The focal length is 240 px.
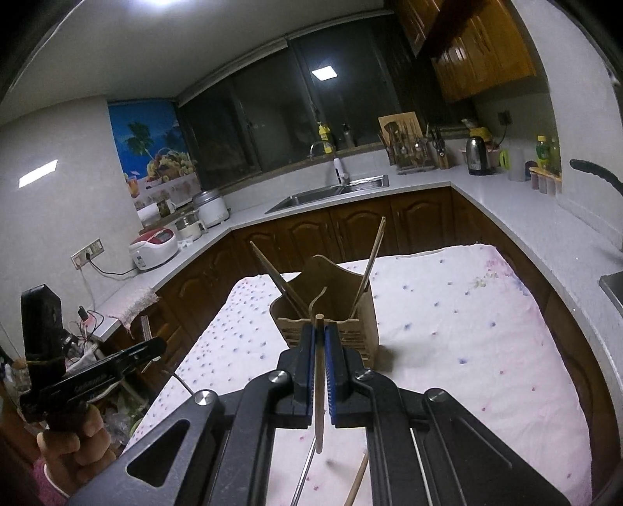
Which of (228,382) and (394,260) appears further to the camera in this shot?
(394,260)

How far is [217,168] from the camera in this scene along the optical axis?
199.4cm

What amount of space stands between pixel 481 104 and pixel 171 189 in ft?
8.618

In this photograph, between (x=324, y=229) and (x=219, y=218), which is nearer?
(x=324, y=229)

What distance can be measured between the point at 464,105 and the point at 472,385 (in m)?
1.964

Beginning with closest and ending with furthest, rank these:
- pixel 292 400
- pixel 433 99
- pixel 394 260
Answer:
pixel 292 400 → pixel 394 260 → pixel 433 99

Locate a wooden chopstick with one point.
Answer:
[319,374]

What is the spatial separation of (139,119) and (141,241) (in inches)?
48.88

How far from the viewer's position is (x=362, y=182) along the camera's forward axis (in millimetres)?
1487

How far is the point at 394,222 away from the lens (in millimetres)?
1230

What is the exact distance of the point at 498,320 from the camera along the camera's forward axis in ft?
1.068

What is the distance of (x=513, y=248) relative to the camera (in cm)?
47.5

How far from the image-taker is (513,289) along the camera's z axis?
36.3 centimetres

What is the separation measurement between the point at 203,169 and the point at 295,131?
3.276 feet

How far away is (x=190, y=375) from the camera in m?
0.439

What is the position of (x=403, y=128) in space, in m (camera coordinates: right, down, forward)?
(0.574, -0.899, 1.297)

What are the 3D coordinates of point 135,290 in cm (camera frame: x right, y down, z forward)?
(-92.9, 12.7, 97.4)

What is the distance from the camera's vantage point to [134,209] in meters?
1.304
